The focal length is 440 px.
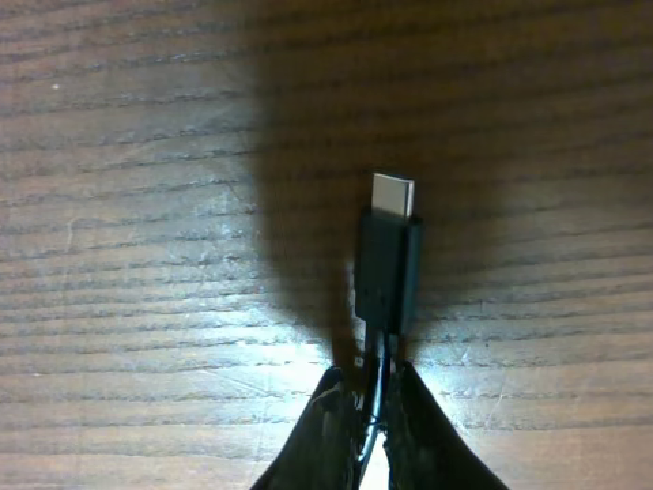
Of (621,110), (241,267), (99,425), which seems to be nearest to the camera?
(621,110)

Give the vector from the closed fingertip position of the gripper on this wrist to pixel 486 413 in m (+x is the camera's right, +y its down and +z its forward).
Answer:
(0.031, 0.005, 0.006)

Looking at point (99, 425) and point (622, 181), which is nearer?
point (622, 181)

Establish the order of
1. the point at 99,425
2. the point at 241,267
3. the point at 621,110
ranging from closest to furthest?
the point at 621,110 → the point at 241,267 → the point at 99,425

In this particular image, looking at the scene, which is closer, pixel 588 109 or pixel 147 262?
pixel 588 109

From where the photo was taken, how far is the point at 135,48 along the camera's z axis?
7.3 centimetres

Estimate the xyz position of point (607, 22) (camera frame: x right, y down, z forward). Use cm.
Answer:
(4.3, -3.4, 6.4)

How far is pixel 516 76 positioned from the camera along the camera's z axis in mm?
69

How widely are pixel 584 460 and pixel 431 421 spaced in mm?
68

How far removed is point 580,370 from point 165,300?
91mm

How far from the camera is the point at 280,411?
106 millimetres

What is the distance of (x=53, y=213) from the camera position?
0.290 ft

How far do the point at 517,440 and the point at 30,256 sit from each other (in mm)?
116

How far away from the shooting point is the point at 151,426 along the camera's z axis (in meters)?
0.112

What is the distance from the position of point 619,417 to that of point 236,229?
0.317 ft

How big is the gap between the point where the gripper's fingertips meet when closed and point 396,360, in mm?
13

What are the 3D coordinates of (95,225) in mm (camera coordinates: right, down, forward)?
(-45, -4, 89)

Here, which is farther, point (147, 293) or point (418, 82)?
point (147, 293)

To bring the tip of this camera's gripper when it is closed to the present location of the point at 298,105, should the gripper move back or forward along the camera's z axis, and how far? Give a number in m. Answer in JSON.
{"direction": "back", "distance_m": 0.020}

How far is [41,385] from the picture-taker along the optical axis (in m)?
0.109

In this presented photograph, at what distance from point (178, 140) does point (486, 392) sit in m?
0.083

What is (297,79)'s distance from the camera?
0.240 ft

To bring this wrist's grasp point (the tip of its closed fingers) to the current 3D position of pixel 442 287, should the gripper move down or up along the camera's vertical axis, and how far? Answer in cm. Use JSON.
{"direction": "up", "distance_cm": 2.6}

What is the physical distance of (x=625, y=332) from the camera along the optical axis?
88 millimetres

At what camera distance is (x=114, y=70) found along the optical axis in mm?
75

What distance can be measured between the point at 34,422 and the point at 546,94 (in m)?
0.137

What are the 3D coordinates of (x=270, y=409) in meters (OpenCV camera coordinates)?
(-0.013, 0.039, 0.106)
